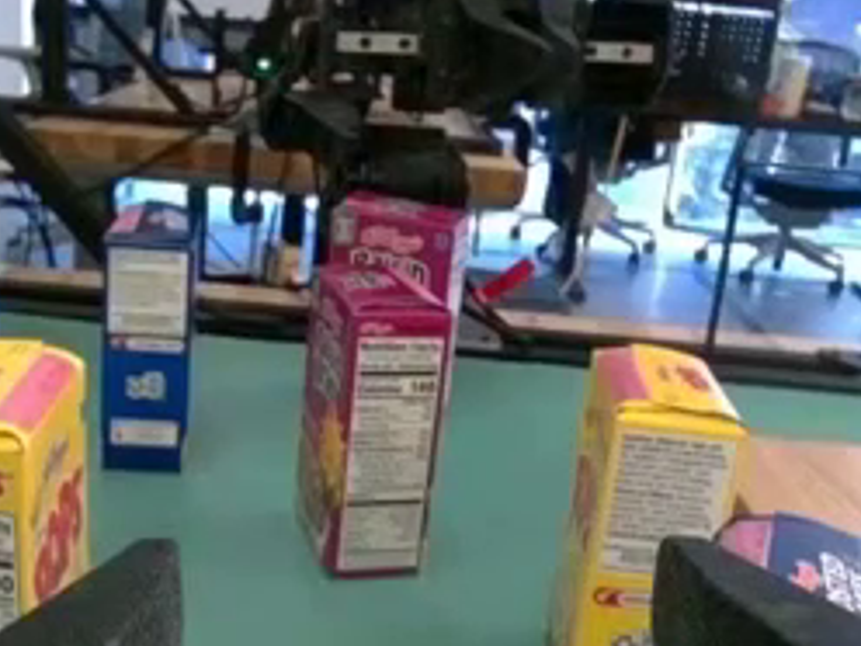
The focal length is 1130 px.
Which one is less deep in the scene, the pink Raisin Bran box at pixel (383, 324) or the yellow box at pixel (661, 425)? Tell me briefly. The yellow box.
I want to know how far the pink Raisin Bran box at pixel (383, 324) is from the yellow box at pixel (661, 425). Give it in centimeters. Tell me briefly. That's roughly 13.1 centimeters.
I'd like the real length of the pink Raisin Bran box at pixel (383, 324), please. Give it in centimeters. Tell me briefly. 12.9 centimeters end to end.
